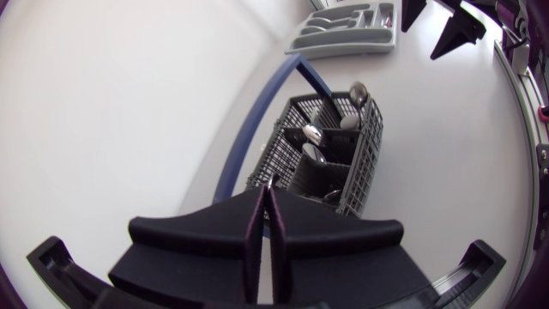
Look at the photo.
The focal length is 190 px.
Q1. What distance separates the surface at (211, 111) from the camera in metres?
A1. 0.701

Q2. Could you estimate how far the surface at (220, 129) is from the camera in metres?
A2. 0.713

Q3. Find the depth of the surface at (395, 170). Answer in metres.
A3. 0.264

Q4. What's the camera depth reading for the surface at (170, 60) in metres?
A4. 0.569

Q5. From this vantage point, how far off is the surface at (302, 63) in metres?
A5. 0.232

Q6. Need to know if the surface at (106, 68) is further from the camera than the surface at (364, 91).
A6. Yes

Q7. Please give distance of the surface at (170, 60) from the surface at (106, 68). Answer in metres.
A7. 0.227

